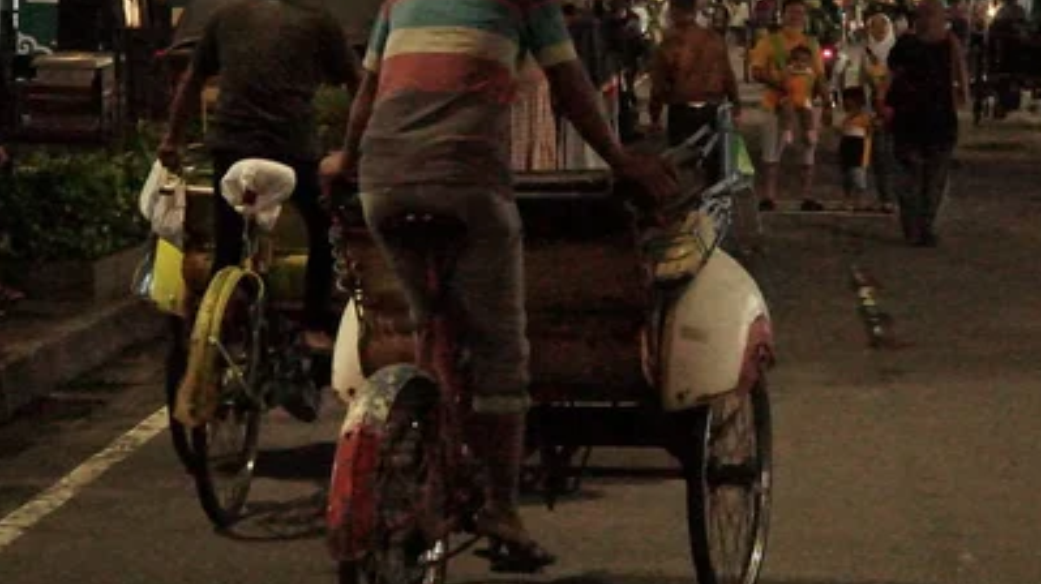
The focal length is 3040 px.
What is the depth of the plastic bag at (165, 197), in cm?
1011.7
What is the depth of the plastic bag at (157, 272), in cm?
1014.1
